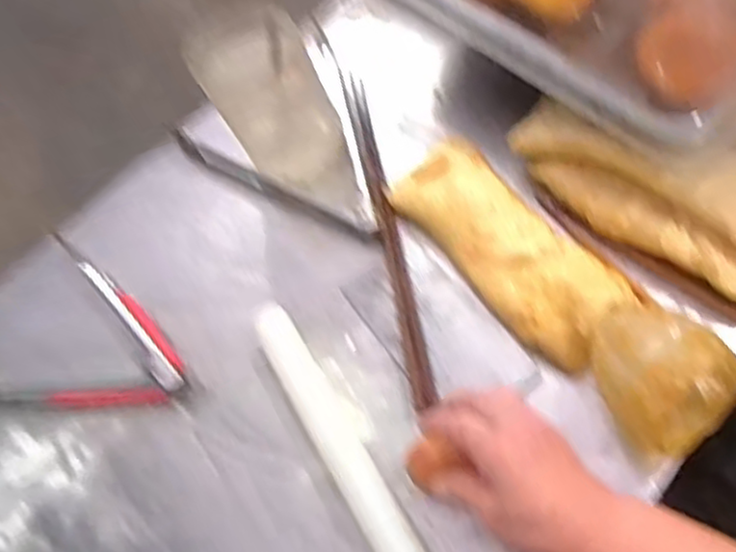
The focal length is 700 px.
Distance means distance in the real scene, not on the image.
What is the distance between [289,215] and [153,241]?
5.25 inches

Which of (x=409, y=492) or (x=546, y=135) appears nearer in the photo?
(x=409, y=492)

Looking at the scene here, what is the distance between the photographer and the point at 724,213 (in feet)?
1.670

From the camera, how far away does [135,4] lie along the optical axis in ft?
7.103

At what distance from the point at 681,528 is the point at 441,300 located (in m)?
0.283

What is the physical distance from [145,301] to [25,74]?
1.607 m

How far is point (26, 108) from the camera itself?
1.997 m

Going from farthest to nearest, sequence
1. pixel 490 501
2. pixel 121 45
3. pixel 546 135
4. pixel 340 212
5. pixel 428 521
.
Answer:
pixel 121 45 > pixel 340 212 > pixel 546 135 > pixel 428 521 > pixel 490 501

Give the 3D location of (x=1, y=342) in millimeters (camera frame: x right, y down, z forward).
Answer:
(-307, 56, 687)

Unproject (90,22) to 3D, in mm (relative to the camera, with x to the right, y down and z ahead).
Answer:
(-746, -707, 2128)

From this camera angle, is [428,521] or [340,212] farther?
[340,212]

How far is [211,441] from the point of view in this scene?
61.4 centimetres

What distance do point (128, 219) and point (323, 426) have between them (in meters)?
0.320

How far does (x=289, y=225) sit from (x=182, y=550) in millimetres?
285

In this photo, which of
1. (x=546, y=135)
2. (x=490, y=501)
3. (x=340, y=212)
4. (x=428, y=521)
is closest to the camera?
(x=490, y=501)

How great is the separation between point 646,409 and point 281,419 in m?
0.299

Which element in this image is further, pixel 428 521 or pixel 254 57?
pixel 254 57

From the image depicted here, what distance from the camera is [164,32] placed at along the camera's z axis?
2.126 metres

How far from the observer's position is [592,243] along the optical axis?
0.588m

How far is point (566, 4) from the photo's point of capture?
0.553 m

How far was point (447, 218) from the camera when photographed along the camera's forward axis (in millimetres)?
607

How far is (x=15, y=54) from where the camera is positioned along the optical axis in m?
2.053

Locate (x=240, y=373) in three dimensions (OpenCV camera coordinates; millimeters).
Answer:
(-102, 82, 629)
